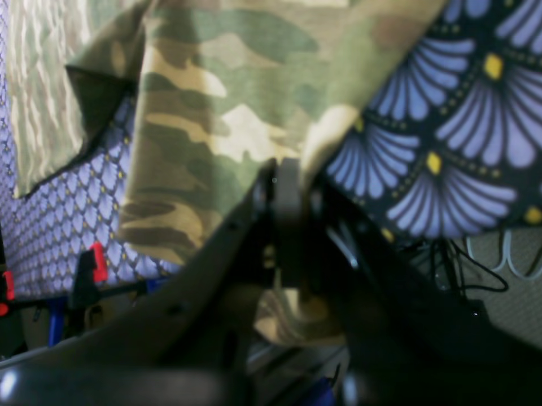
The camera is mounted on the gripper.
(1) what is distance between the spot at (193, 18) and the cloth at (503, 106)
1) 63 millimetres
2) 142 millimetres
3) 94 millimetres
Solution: 2) 142 millimetres
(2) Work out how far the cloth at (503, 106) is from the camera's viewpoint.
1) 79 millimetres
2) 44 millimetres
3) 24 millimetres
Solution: 1) 79 millimetres
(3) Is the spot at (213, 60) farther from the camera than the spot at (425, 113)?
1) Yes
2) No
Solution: 1) Yes
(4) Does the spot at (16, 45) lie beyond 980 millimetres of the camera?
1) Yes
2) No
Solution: 2) No
